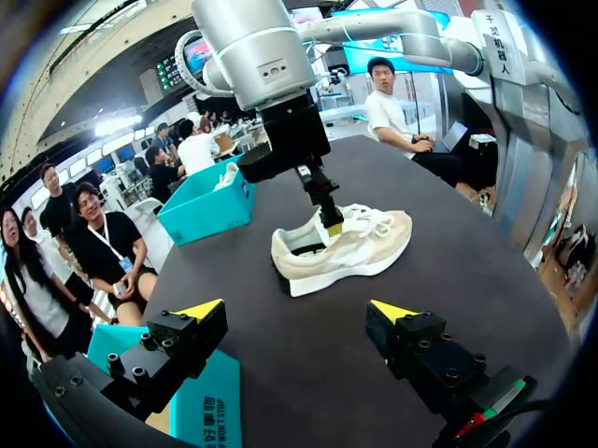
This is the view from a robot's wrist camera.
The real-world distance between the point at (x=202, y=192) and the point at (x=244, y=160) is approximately 0.77 m.
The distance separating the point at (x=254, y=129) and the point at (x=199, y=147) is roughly 3.05 m.
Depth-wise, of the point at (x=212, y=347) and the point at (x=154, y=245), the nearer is the point at (x=212, y=347).
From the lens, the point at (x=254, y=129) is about 4.14 m away.
